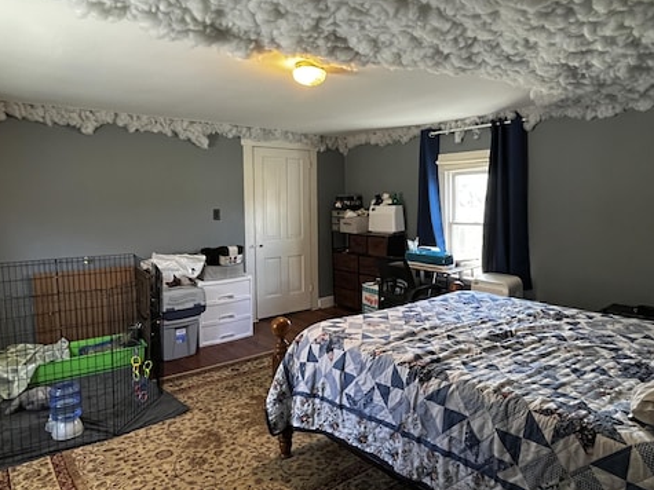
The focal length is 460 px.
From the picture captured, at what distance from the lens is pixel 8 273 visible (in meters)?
4.10

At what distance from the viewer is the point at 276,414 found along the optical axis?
2.57 metres

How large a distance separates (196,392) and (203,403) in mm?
219

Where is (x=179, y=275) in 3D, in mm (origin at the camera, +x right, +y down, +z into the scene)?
(-1342, 287, 4419)

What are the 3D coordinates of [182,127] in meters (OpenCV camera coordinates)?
(-1.43, -1.18, 4.78)

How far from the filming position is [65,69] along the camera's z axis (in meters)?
2.93

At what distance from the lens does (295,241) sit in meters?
5.84

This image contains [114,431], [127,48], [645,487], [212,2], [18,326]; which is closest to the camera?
[645,487]

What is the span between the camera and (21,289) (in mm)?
4144

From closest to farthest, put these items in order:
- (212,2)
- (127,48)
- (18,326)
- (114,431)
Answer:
(212,2) → (127,48) → (114,431) → (18,326)

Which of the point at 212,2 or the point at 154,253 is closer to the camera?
the point at 212,2

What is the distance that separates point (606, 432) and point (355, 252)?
4.34 m

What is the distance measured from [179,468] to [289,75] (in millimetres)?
2401

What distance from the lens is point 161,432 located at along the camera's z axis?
9.79 ft

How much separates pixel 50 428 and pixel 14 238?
1845 mm

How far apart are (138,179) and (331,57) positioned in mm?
2929

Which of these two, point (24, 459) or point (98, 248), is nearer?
point (24, 459)

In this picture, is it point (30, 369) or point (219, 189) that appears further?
point (219, 189)

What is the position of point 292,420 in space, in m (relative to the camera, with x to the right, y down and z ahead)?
(-0.18, 0.95, 2.54)

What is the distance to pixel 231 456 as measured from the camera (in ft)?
8.79

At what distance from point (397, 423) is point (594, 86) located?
2.55 m

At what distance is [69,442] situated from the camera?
115 inches

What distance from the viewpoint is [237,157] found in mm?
5239
